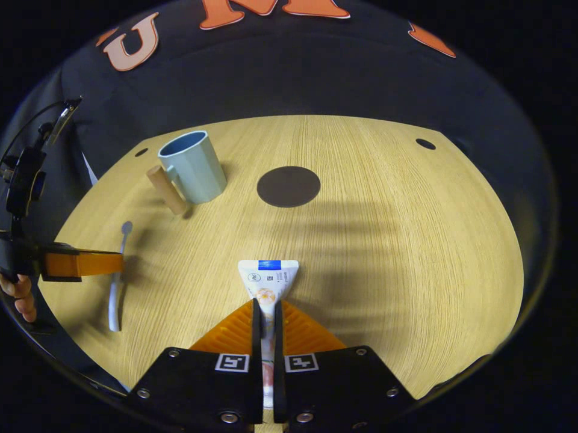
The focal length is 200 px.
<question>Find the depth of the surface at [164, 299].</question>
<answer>approximately 6.5 inches</answer>
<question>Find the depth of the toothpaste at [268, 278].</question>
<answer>approximately 6.0 inches</answer>
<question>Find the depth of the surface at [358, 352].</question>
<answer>approximately 2.6 inches</answer>
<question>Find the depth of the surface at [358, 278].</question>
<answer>approximately 6.9 inches</answer>
